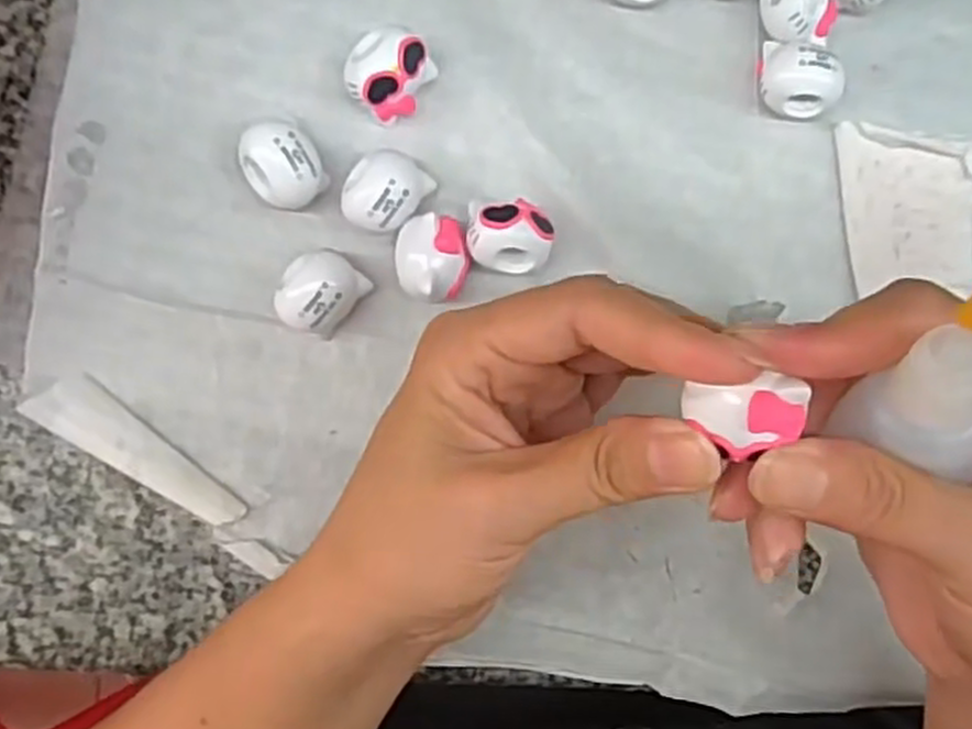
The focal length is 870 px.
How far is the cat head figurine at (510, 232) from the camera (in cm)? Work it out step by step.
Edges: (465, 237), (555, 237)
Physical size: about 2.7 cm
Apparent size = 555 - 465 = 90 px
Distance = focal length * physical size / apparent size = 870 * 2.7 / 90 = 26.1 cm
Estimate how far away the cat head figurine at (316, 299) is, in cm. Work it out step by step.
Edges: (347, 258), (286, 326)
Physical size: about 2.7 cm
Apparent size = sqrt((347 - 286)^2 + (326 - 258)^2) = 91 px
Distance = focal length * physical size / apparent size = 870 * 2.7 / 91 = 25.8 cm
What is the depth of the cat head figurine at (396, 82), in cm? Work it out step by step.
Edges: (416, 34), (369, 112)
Physical size: about 2.7 cm
Apparent size = sqrt((416 - 369)^2 + (112 - 34)^2) = 91 px
Distance = focal length * physical size / apparent size = 870 * 2.7 / 91 = 25.8 cm
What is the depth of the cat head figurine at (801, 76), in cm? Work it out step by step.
Edges: (757, 81), (845, 81)
Physical size: about 2.7 cm
Apparent size = 845 - 757 = 88 px
Distance = focal length * physical size / apparent size = 870 * 2.7 / 88 = 26.7 cm
